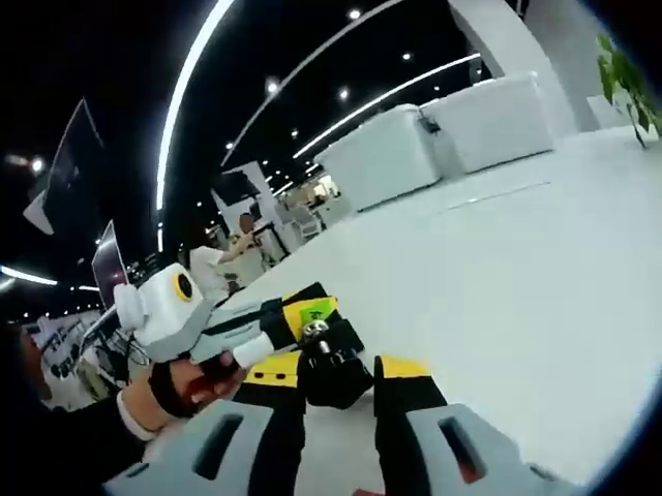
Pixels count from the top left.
the spot at 212,353 camera range = 13.1 centimetres
the spot at 392,246 camera range = 32.9 centimetres
measured distance the green sticker at pixel 319,307 to the spot at 392,246 = 18.9 centimetres
additional distance the spot at 464,128 beyond the spot at 431,303 = 31.5 centimetres
camera range to the green sticker at pixel 319,307 = 17.6 centimetres
sensor-to-spot at 460,119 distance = 46.7 centimetres
the spot at 228,202 z-depth = 164.7 centimetres
camera range to the spot at 368,298 = 22.3 centimetres
